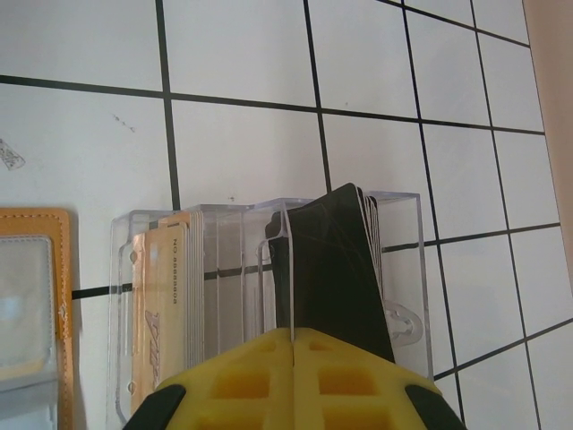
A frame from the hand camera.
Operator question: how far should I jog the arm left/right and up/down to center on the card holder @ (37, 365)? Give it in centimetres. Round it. left by 10 and down by 4
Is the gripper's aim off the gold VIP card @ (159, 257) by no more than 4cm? No
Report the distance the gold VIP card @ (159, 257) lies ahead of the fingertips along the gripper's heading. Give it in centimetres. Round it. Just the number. 5
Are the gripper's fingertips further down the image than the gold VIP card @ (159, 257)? Yes
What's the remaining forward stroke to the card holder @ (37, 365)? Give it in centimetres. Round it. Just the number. 3
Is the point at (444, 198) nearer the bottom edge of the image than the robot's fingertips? No
